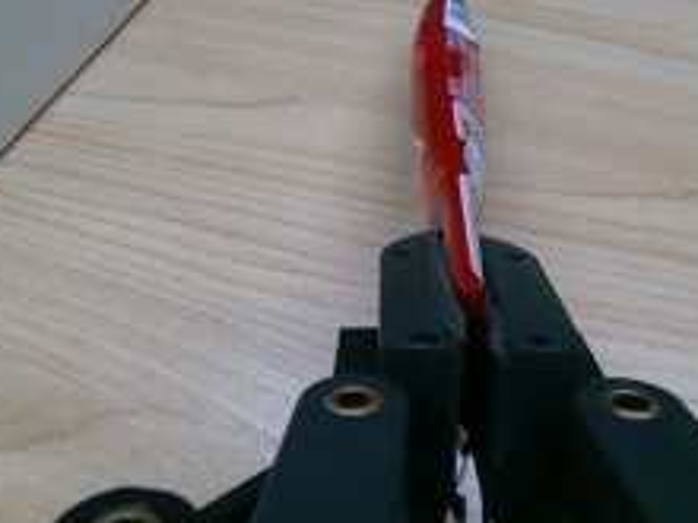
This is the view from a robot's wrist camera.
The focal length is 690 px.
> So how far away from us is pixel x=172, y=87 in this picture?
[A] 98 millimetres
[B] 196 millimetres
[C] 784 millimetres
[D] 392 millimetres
B
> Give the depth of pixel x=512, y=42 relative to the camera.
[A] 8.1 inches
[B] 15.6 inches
A
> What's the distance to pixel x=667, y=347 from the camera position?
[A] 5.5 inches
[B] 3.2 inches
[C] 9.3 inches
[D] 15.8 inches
A
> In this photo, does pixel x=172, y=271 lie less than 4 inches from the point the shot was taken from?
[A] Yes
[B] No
B
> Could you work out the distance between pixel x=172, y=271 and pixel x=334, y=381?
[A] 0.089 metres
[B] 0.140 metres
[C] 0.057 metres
A
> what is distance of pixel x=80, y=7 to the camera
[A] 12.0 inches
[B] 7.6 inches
B
